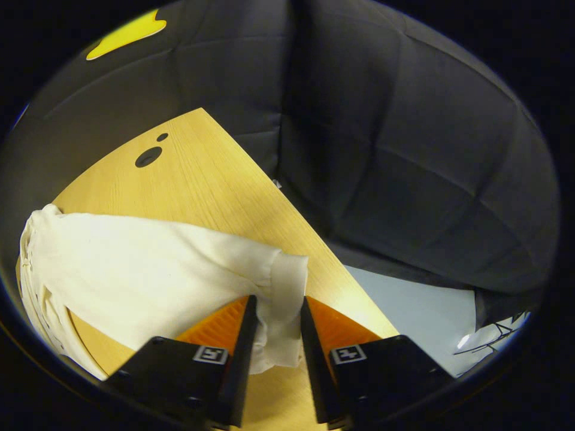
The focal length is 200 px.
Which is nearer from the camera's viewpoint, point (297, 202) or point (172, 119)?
point (172, 119)

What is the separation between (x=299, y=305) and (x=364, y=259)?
2.201 feet

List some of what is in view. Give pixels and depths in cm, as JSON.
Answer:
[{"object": "cream sleeve cuff", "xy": [281, 311], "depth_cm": 12.7}]

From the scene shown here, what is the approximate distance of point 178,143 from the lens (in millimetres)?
280

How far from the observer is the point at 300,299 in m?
0.13

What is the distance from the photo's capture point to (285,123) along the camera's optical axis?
0.54m

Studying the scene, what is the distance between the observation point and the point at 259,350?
0.372 feet

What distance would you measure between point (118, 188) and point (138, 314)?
0.23 metres

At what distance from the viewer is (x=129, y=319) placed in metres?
0.11

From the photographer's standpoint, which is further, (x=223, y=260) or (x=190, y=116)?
(x=190, y=116)

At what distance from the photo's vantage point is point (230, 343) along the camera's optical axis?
0.07 m

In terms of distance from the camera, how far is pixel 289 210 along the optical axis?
20.4 cm

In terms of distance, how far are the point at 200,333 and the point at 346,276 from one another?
0.450 feet

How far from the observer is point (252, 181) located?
0.741 feet

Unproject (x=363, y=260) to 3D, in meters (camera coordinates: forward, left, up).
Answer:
(0.720, -0.310, -0.202)

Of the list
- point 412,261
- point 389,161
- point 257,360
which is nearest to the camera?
point 257,360

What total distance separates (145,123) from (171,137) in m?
0.13

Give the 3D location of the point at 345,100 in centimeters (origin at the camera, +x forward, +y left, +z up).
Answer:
(35.5, -13.9, 30.2)
